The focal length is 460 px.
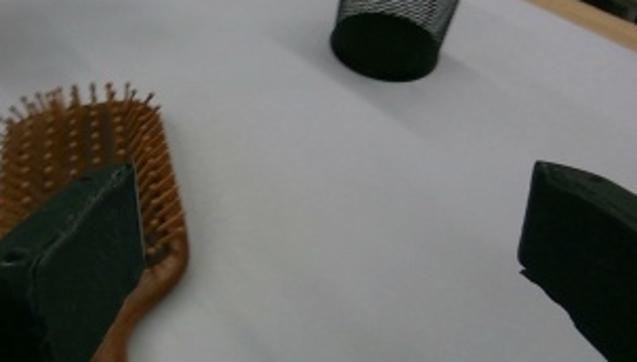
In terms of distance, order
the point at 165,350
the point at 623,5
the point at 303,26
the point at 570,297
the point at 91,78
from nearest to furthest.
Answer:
the point at 570,297 → the point at 165,350 → the point at 91,78 → the point at 303,26 → the point at 623,5

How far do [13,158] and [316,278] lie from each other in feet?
0.531

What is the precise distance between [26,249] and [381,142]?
0.780 ft

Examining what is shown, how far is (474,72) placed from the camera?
34.2 centimetres

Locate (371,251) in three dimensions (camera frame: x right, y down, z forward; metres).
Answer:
(0.026, 0.035, 0.233)

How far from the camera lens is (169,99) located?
0.937ft

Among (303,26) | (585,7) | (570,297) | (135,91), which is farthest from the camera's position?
(585,7)

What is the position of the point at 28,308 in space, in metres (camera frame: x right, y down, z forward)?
(-0.039, 0.017, 0.059)

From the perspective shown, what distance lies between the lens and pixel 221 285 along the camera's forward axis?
211 millimetres

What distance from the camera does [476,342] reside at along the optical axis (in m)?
0.210

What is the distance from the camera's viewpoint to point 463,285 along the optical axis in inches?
8.95

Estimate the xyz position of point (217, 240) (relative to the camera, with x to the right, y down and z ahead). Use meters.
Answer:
(-0.050, 0.029, 0.225)

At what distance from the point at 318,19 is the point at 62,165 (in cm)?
23.0

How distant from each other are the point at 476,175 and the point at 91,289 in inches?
9.44

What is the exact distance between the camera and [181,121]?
274 millimetres

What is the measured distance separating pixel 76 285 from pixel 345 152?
0.705ft

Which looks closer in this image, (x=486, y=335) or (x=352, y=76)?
(x=486, y=335)

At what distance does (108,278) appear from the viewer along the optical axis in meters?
0.079

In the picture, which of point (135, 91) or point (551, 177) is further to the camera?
point (135, 91)

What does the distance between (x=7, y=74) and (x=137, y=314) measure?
0.205 meters

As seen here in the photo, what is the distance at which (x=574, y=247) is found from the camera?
0.086 meters

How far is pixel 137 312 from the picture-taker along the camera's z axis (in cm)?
18.5

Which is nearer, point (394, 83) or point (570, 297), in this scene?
point (570, 297)
